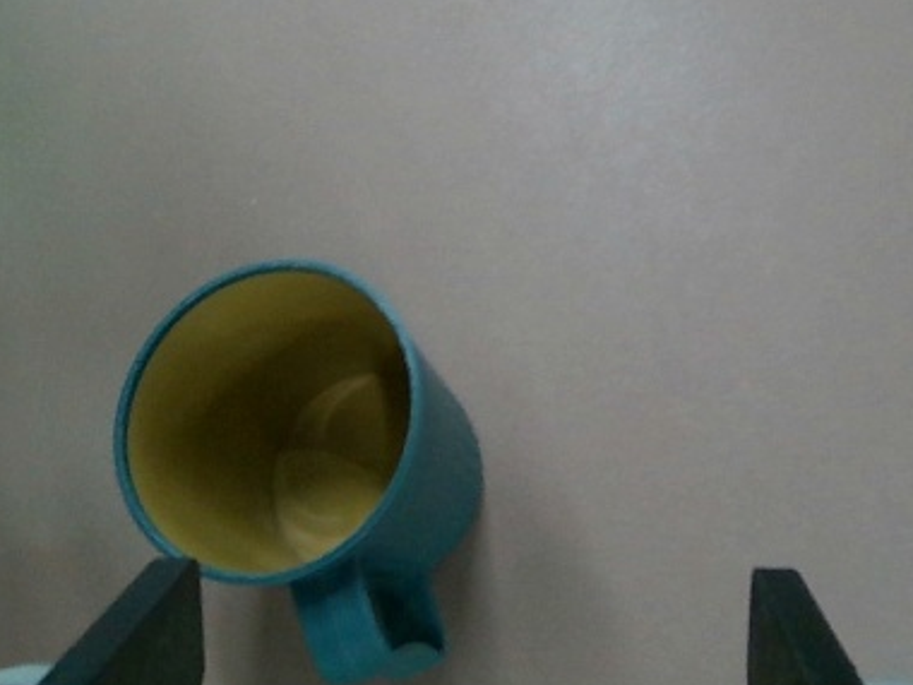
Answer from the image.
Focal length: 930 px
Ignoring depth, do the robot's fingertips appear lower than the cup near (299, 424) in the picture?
yes
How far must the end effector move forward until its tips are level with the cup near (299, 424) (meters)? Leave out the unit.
0.167
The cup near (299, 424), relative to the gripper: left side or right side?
left
